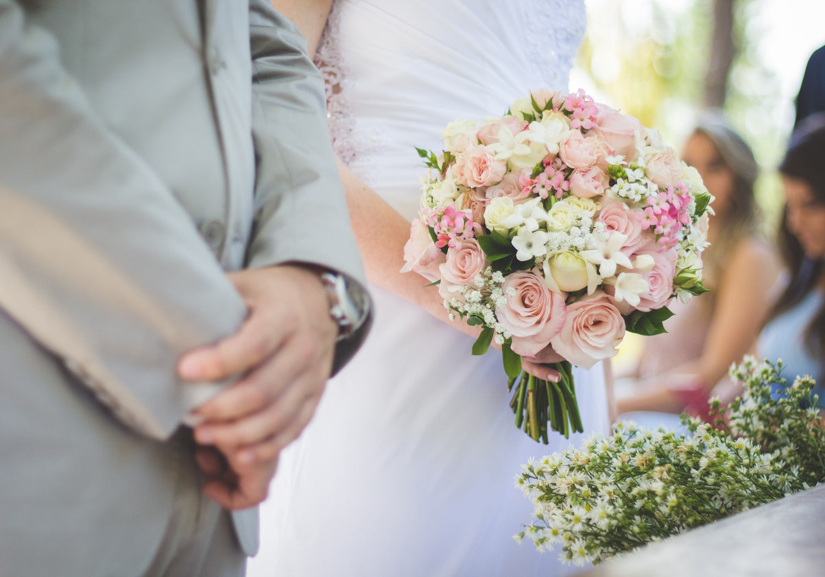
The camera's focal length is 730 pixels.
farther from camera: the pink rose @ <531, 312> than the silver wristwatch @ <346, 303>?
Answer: yep
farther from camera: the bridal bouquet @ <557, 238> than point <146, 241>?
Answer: yep
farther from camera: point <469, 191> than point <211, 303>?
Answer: yep
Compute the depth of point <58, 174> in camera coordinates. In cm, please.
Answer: 37.5cm
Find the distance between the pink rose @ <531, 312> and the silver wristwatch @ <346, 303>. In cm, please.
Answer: 21.3cm
